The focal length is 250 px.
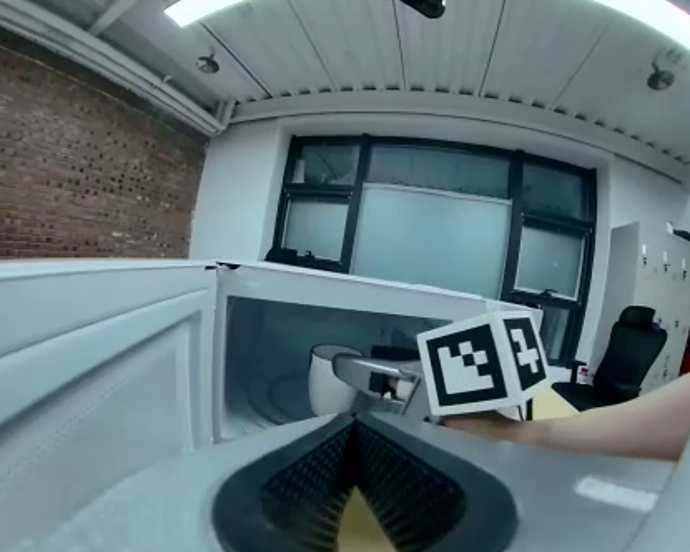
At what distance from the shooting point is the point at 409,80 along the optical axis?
7.017 ft

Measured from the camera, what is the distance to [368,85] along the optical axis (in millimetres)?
2329

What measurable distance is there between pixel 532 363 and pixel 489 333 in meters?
0.05

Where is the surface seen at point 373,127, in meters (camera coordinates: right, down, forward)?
(0.318, -1.695, 2.642)

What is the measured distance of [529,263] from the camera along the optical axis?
2.32 m

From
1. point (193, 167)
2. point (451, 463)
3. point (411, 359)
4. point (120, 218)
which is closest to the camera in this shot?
point (451, 463)

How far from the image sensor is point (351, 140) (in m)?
2.91

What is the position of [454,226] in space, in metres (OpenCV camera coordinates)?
(1.177, -0.540, 2.569)

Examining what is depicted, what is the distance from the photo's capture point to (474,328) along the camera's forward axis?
0.515 ft

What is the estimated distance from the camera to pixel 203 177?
305.0 cm

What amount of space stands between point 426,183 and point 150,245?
10.690ft

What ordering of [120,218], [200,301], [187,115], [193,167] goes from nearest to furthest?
1. [200,301]
2. [120,218]
3. [187,115]
4. [193,167]

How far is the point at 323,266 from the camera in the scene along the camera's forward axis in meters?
2.80

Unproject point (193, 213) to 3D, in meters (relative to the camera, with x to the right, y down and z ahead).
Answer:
(-2.048, -0.877, 3.085)

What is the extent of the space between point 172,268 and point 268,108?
11.212 ft

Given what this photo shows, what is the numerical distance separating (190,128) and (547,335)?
494.6 centimetres

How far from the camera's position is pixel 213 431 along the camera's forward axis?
9.09 inches

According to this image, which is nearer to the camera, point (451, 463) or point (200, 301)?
point (451, 463)

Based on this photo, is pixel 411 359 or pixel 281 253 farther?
pixel 281 253

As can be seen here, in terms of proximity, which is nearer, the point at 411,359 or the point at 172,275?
the point at 172,275

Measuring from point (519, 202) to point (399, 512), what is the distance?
309.5cm

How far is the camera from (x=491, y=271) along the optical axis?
2442 millimetres

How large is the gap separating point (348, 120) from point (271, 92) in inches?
39.30
